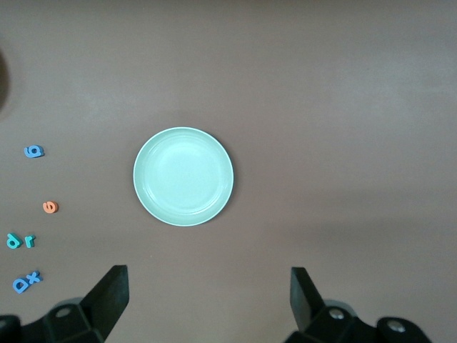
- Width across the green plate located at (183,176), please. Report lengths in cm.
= 20.1
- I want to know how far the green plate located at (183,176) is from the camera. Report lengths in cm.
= 56.7
